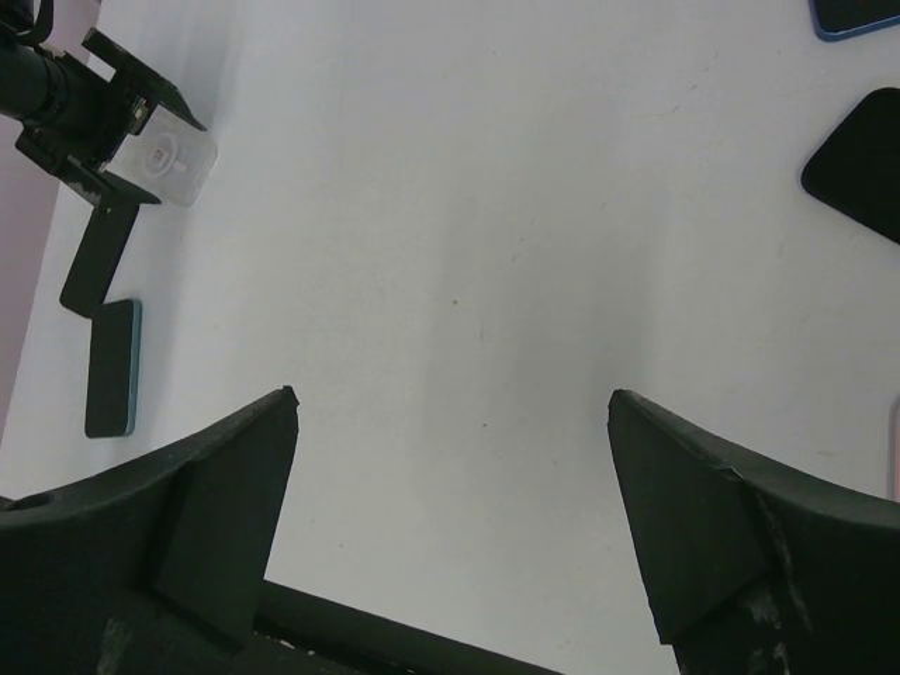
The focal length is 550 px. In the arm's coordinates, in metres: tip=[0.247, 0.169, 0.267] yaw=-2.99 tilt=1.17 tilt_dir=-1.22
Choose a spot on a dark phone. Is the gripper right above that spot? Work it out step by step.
Dark phone: at (851, 175)
Spot straight below the gripper: (617, 445)
Error right in the image ≈ 0.155 m
Error up in the image ≈ 0.160 m
Image right, in the arm's axes = (cos(yaw), sin(yaw)) = (cos(-2.99), sin(-2.99)) = (-0.989, -0.151)
Image up, in the arm's axes = (-sin(yaw), cos(yaw)) = (0.151, -0.989)
Move = error right × image right + error up × image up = 0.155 × (-0.989, -0.151) + 0.160 × (0.151, -0.989) = (-0.129, -0.182) m
New position = tip + move = (0.247, 0.169) + (-0.129, -0.182) = (0.118, -0.013) m
Distance to move = √((-0.129)² + (-0.182)²) = 0.223 m
Lined up (within 0.02 m)? 0.223 ≥ 0.02, so no
